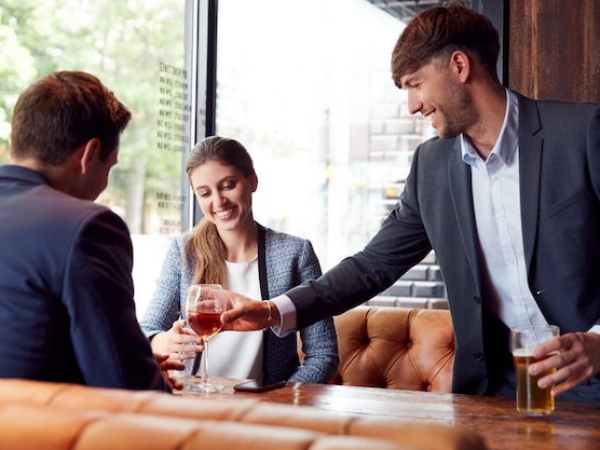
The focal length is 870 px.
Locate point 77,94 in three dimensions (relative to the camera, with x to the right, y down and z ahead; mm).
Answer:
(-420, -246, 1640)

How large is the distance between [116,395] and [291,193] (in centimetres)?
338

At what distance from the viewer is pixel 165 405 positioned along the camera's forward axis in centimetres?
95

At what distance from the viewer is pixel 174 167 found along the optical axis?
4042mm

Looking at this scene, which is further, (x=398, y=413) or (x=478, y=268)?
(x=478, y=268)

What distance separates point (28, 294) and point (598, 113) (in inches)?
58.9

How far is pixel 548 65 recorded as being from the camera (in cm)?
381

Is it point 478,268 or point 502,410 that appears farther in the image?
point 478,268

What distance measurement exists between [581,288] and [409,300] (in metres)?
1.98

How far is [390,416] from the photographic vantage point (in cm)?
180

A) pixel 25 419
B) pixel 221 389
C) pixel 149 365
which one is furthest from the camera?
pixel 221 389

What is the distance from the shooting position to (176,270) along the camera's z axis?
291 cm

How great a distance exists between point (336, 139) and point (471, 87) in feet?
6.29

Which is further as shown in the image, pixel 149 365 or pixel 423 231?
pixel 423 231

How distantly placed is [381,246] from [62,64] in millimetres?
1561

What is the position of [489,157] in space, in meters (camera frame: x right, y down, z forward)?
(0.51, -0.18, 2.33)

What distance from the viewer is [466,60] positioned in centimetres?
238

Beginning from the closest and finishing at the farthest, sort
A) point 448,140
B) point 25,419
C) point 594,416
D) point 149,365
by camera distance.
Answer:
point 25,419 < point 149,365 < point 594,416 < point 448,140

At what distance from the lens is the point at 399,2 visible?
164 inches

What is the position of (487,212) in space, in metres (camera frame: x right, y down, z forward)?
(0.50, -0.03, 2.33)

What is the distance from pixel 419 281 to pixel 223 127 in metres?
1.22

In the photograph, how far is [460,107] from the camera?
7.73ft

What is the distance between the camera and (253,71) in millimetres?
4347
